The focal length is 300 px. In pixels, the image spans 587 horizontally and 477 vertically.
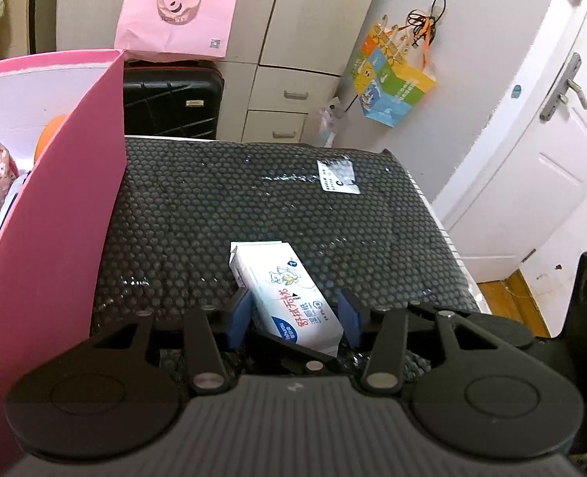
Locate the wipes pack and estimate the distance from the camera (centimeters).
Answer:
(286, 290), 17.1 centimeters

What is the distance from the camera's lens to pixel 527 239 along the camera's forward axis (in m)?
0.98

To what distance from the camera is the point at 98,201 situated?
6.38 inches

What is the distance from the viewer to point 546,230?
97.2 cm

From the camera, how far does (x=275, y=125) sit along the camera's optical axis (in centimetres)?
112.6

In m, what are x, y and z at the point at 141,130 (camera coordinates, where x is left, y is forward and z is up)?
(0.415, 0.694, 0.291)

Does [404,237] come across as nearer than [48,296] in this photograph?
No

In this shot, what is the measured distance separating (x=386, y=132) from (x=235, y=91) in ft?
1.77

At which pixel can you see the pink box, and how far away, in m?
(60, 235), 0.104 m

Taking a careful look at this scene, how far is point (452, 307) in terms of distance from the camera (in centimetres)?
23.6

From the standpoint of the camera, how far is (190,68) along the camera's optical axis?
2.236 ft

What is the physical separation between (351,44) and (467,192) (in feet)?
2.25

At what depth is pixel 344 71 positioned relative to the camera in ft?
3.30

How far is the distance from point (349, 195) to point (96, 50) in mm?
260

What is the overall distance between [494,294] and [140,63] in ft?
5.69

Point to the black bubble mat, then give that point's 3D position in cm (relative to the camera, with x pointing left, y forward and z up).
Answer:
[250, 203], at (3.7, 25.1, 3.0)

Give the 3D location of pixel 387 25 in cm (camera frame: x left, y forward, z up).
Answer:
(-27.4, 66.6, 61.6)

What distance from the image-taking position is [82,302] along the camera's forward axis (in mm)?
133

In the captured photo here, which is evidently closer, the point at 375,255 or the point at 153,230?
the point at 153,230

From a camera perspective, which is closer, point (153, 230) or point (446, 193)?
point (153, 230)
